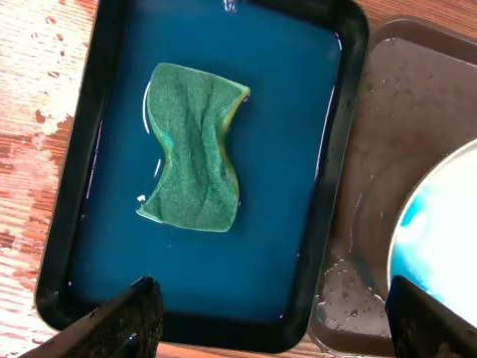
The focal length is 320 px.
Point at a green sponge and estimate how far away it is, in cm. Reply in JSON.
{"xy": [193, 98], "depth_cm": 22.7}
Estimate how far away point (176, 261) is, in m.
0.257
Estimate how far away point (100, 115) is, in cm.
23.9
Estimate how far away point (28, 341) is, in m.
0.240
